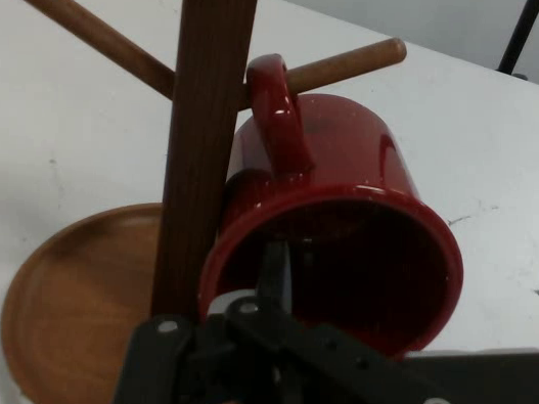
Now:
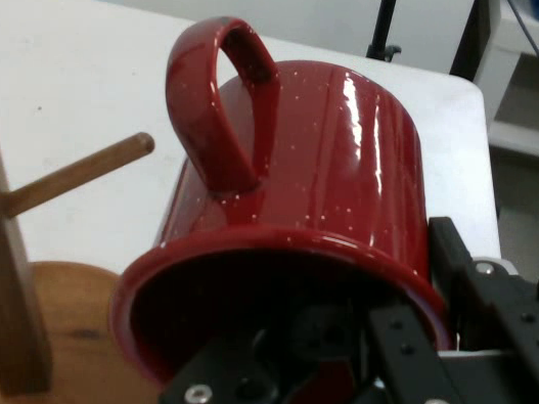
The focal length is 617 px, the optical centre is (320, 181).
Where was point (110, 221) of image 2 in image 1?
hidden
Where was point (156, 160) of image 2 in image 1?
hidden
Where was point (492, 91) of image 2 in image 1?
out of view
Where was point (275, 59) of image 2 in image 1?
[410, 61]
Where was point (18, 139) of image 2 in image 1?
hidden
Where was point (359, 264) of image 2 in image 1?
moved
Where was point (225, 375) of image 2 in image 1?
on the gripper
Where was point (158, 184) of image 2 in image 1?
hidden
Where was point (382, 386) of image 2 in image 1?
on the gripper
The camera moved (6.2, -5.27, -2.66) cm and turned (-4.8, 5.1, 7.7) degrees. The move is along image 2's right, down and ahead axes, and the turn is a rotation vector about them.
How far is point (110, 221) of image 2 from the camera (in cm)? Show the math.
In image 1: hidden, so can't triangulate
Estimated depth ≈ 43.5 cm
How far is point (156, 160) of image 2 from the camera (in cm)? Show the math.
In image 1: hidden, so can't triangulate
Estimated depth ≈ 49.0 cm
